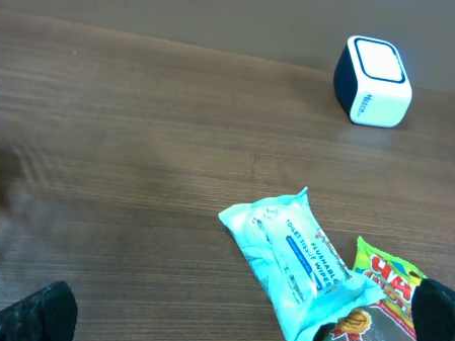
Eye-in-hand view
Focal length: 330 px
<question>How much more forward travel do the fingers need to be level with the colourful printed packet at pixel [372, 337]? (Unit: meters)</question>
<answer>It's 0.078 meters.</answer>
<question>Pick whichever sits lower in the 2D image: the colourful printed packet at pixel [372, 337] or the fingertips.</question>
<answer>The colourful printed packet at pixel [372, 337] is lower in the 2D image.</answer>
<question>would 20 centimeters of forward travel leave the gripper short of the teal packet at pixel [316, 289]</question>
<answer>no</answer>
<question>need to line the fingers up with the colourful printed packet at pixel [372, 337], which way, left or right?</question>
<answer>Right, no doubt.</answer>
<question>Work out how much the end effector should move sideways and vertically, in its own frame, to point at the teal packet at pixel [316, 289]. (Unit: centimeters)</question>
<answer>The gripper should go 4.7 centimeters right and 8.9 centimeters down.</answer>
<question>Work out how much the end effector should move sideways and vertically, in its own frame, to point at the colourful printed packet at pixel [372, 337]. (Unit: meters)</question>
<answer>Go 0.084 meters right and 0.115 meters down.</answer>
